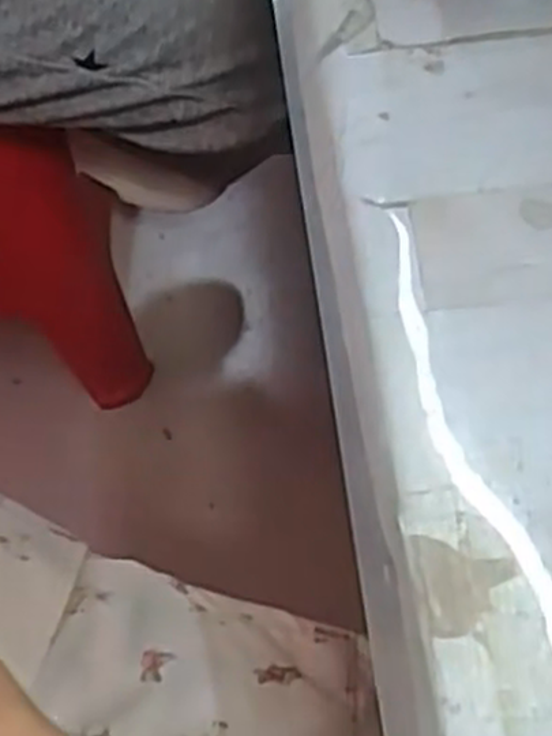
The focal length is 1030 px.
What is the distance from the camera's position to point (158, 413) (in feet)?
3.561

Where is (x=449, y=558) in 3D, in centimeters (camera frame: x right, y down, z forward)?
(4.4, 4.7, 26.8)

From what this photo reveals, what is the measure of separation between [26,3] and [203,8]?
0.345 ft

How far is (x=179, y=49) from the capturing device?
61.0 centimetres

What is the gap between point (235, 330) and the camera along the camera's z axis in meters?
1.144

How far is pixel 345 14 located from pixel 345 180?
70 mm

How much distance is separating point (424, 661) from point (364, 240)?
0.121 metres

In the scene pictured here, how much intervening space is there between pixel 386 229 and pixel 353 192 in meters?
0.017

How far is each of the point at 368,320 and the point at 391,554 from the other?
0.220 ft

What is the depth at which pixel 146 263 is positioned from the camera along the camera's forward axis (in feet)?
3.872

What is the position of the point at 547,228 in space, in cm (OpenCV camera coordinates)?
(8.2, -4.3, 30.8)

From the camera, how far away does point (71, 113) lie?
0.656 meters

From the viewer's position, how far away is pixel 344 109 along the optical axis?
332mm

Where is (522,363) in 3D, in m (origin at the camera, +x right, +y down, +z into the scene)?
(0.069, -0.002, 0.289)

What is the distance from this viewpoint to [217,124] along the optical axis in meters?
0.667

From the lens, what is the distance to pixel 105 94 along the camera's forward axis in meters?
0.637

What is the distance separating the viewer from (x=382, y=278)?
30.4 cm
